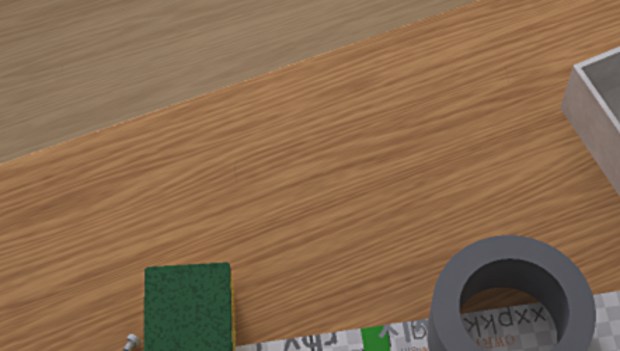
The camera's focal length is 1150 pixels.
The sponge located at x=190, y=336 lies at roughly 0.776 meters from the camera.
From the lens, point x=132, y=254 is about 0.854 meters away.
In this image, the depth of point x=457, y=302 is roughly 0.777 meters.
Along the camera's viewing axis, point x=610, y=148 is 0.856 meters out.
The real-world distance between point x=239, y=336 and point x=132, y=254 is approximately 0.102 meters.
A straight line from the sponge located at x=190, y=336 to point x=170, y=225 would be 0.116 meters long.
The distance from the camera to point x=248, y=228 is 0.864 meters.
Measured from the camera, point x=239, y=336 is 0.820 meters away.
